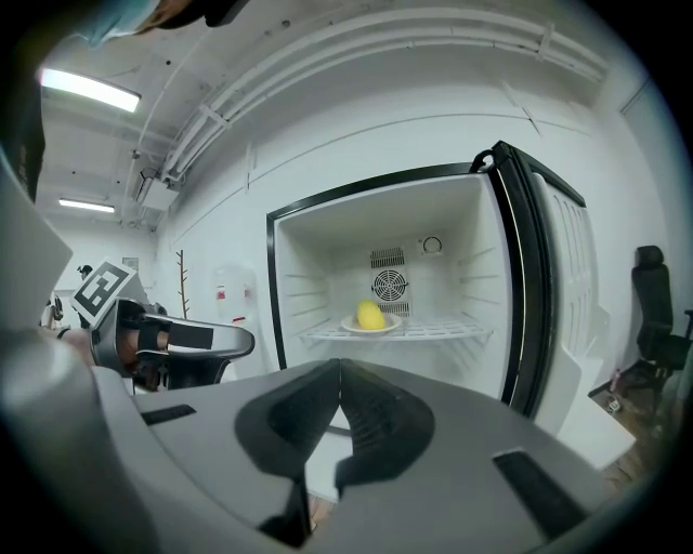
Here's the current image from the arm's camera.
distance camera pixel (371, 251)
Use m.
roughly 0.442 m
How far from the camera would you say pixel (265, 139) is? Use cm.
roughly 131.2 cm
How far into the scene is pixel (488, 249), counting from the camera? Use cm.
roughly 20.0 cm
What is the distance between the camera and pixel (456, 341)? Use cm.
roughly 35.5 cm
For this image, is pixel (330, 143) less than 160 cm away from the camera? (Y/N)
Y
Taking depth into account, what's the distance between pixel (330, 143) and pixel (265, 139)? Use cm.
roughly 88.5 cm
